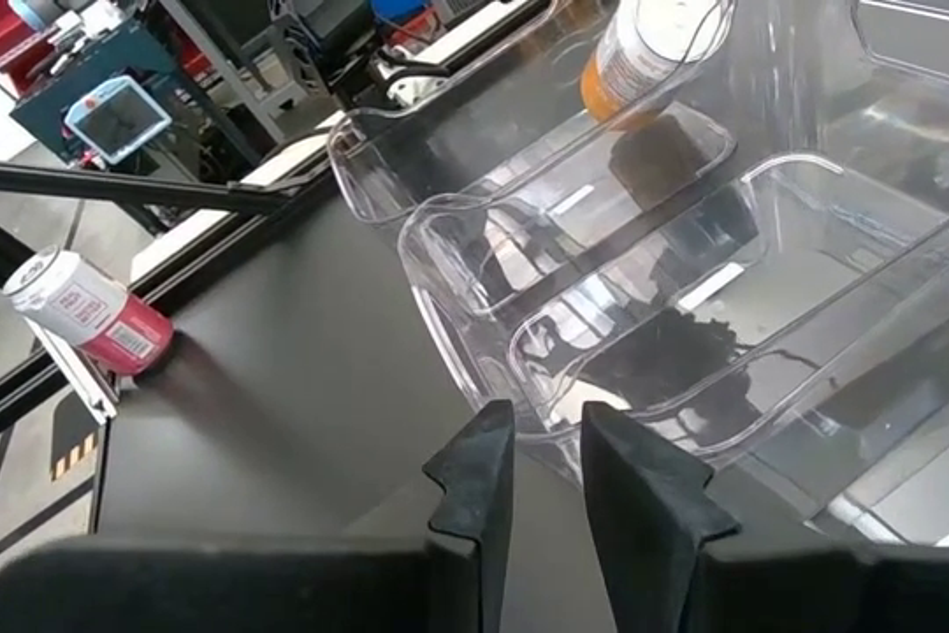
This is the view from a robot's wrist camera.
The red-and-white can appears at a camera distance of 45.9 centimeters.
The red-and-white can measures 6.3 centimeters across.
